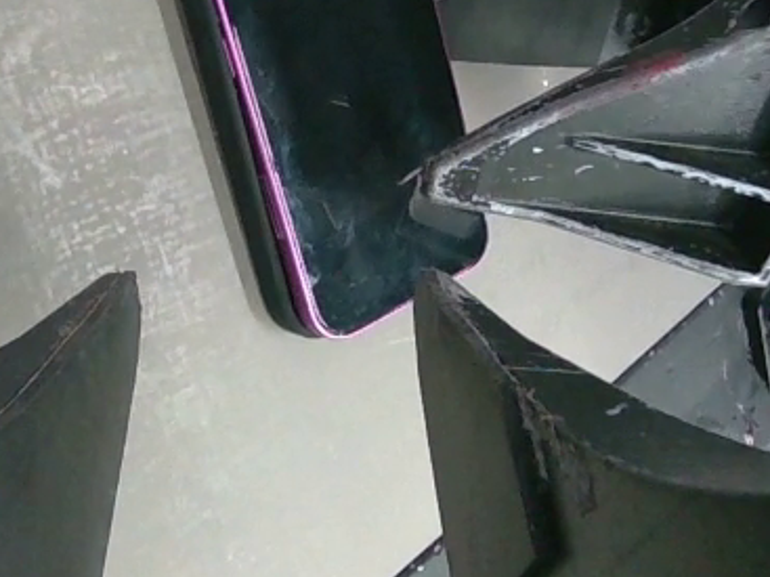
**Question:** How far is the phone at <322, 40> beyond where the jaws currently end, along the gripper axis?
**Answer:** Something like 0.096 m.

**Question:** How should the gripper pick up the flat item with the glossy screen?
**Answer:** Grip it gently by its side edges and avoid pressing or scraping the glass.

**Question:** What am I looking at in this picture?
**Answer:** It's a close-up of a phone with a dark screen and a magenta rim lying on a light, scuffed surface, with two black gripper fingers in the foreground and another scratched black gripper-like tip reaching over the screen from the right.

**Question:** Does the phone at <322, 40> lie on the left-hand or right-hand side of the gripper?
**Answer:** Going by the photo, right.

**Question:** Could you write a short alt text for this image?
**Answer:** Worn black gripper fingers surround a dark-screened phone with a pink-purple edge on a scuffed pale surface.

